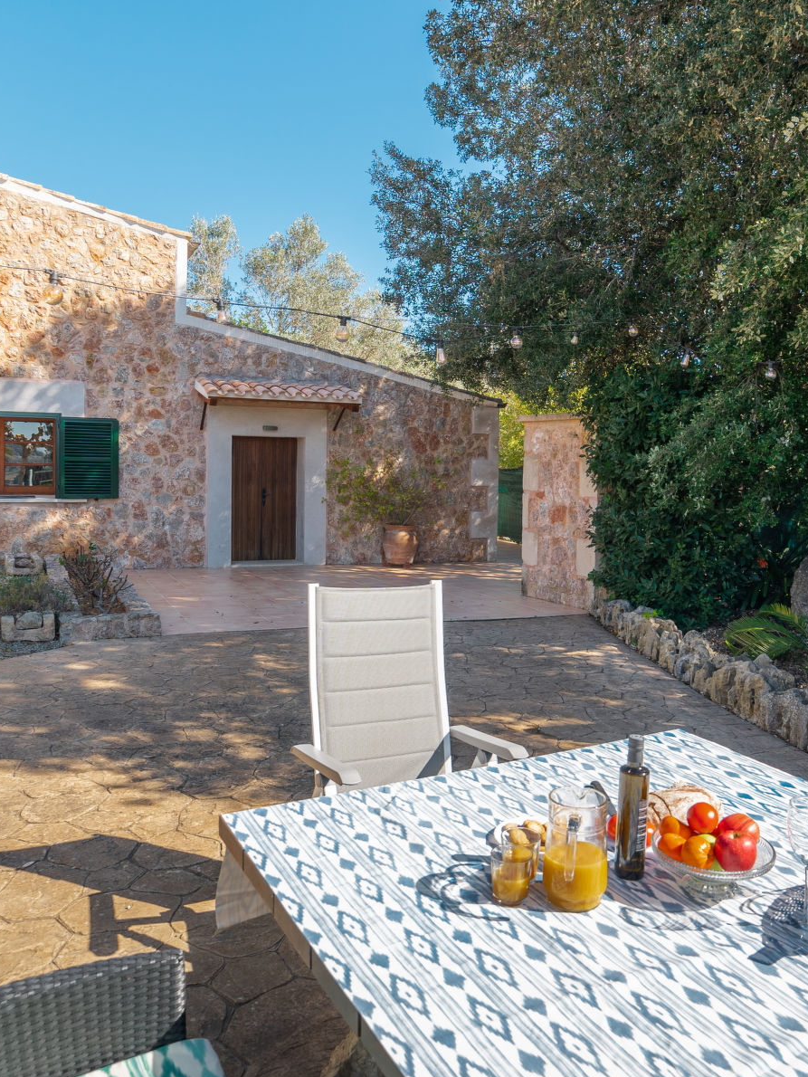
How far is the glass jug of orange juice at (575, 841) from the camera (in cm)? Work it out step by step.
Opposite edges: (578, 785), (576, 912)
Physical size: about 21.5 cm
Size in the image = sqrt((578 - 576)^2 + (912 - 785)^2) = 127 px
Focal length: about 840 px
Distance from the camera = focal length * physical size / size in the image = 840 * 21.5 / 127 = 142.2 cm
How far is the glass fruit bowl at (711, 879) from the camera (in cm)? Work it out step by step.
Opposite edges: (649, 864), (775, 857)
Physical size: about 21.7 cm
Size in the image = sqrt((775 - 649)^2 + (864 - 857)^2) = 126 px
Distance from the camera = focal length * physical size / size in the image = 840 * 21.7 / 126 = 144.7 cm
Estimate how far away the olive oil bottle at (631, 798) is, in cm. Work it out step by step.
Opposite edges: (635, 734), (630, 880)
Physical size: about 26.4 cm
Size in the image = sqrt((635 - 630)^2 + (880 - 734)^2) = 146 px
Distance from the camera = focal length * physical size / size in the image = 840 * 26.4 / 146 = 151.9 cm
